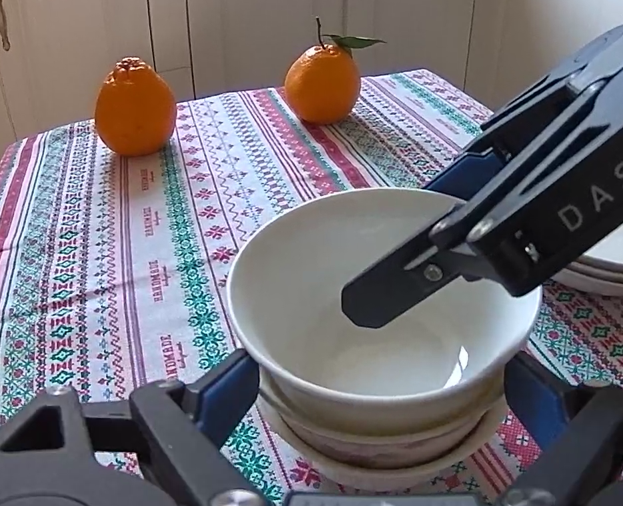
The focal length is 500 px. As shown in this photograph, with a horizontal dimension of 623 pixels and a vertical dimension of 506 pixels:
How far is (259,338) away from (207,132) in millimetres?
364

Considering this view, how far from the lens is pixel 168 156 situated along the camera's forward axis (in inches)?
17.54

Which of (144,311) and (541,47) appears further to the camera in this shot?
(541,47)

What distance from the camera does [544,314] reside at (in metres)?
0.28

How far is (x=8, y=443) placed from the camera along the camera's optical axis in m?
0.07

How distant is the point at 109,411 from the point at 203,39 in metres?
1.06

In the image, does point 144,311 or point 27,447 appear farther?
point 144,311

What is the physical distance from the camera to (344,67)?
0.46 metres

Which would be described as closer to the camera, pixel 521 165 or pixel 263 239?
pixel 521 165

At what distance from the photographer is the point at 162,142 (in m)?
0.44

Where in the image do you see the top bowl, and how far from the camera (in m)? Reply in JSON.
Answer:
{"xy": [335, 351], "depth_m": 0.191}

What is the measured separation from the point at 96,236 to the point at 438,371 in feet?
0.91

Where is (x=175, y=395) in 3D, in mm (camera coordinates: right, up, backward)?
(-32, -33, -110)

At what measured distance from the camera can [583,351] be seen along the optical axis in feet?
0.82

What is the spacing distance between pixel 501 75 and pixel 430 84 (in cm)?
67.4

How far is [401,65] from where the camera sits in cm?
119.8

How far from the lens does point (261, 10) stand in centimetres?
101.4

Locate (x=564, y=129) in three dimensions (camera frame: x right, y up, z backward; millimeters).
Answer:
(65, 32, -115)
